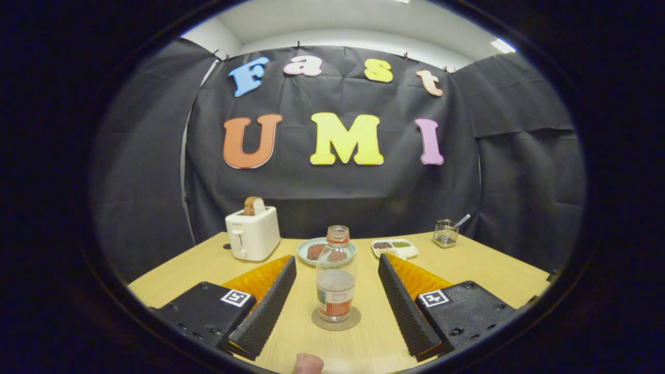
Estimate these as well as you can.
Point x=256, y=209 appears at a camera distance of 51.8cm.
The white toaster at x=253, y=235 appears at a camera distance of 43.7cm.
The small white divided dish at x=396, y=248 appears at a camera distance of 54.7cm.
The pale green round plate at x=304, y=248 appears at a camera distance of 55.7cm.
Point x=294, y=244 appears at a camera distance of 62.5cm.
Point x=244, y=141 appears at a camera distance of 69.5cm.
